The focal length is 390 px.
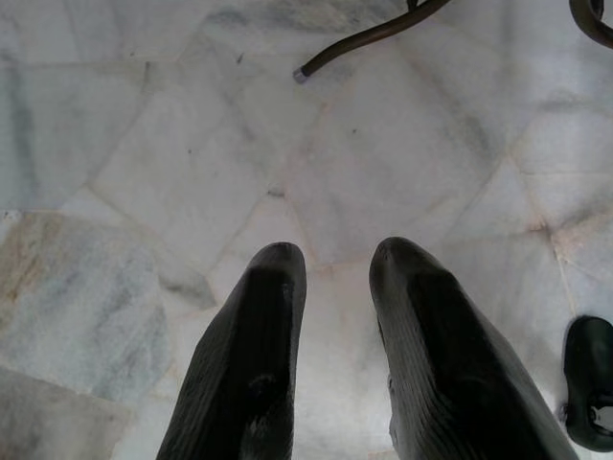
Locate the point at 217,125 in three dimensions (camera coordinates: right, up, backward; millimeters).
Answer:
(-178, 206, -764)

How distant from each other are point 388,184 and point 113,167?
559mm

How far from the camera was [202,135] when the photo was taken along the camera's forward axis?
76.9cm

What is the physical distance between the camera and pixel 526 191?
0.652 meters

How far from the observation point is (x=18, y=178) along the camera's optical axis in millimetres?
837

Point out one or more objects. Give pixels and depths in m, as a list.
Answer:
- marble floor (144, 144): 0.798 m

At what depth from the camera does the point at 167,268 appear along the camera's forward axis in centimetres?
74.6

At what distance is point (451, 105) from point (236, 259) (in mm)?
478

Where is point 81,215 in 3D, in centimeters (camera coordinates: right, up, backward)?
(-46.5, 3.1, -79.7)

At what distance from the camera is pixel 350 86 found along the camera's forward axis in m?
0.722

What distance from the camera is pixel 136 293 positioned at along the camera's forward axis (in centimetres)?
75.0

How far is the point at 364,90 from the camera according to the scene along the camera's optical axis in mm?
717

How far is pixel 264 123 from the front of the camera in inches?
29.29

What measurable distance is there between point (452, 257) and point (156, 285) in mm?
545

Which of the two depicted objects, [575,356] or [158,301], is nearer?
[575,356]

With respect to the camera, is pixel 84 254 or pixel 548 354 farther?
pixel 84 254

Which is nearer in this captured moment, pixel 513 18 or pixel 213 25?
pixel 513 18

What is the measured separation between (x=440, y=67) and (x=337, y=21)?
0.699 feet
